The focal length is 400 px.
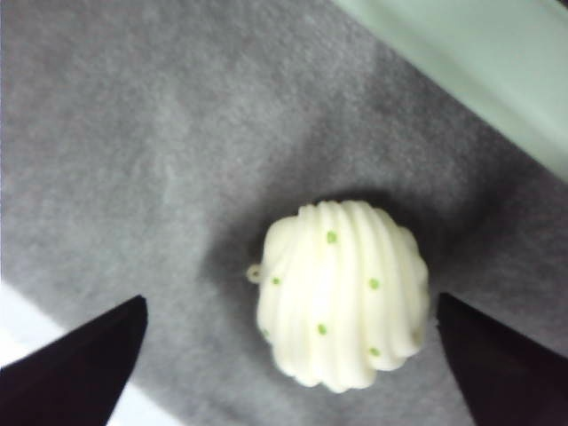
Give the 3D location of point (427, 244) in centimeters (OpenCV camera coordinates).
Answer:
(4.5, 1.1, 13.2)

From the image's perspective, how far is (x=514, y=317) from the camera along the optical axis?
0.433 ft

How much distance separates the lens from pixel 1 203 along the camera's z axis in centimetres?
15.1

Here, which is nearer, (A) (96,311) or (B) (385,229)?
(B) (385,229)

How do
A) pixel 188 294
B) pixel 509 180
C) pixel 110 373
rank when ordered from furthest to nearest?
pixel 188 294 → pixel 509 180 → pixel 110 373

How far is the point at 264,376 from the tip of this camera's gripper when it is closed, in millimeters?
41

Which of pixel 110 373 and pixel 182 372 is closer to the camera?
pixel 110 373

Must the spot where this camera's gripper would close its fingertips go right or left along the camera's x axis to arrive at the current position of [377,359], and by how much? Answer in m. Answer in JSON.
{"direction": "right", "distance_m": 0.023}

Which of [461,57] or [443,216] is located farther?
[443,216]

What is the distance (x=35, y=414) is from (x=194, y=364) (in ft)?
0.25

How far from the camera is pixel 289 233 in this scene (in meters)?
0.12

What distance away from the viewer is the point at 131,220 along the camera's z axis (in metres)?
0.14

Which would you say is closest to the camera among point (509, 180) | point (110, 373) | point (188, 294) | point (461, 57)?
point (461, 57)

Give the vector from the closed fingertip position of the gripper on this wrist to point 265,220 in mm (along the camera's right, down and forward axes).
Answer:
(-10, -27, 15)

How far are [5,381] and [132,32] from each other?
109 mm

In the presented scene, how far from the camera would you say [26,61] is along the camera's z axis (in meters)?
0.14

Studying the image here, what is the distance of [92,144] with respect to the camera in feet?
0.47

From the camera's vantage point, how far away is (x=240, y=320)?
14.5 centimetres

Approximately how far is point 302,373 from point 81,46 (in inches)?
5.08

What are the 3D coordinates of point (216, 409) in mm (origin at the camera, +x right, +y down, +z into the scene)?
(-28, 75, 152)

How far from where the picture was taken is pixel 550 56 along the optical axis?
0.231ft

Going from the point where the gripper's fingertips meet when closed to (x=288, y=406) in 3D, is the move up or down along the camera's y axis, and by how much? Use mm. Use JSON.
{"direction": "down", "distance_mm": 42}

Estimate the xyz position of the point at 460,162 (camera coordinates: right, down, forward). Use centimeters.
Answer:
(5.3, -1.5, 12.7)

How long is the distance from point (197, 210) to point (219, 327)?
0.04 meters

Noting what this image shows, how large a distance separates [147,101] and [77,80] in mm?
26

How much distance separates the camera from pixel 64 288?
153 millimetres

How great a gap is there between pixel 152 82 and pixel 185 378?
10.8 centimetres
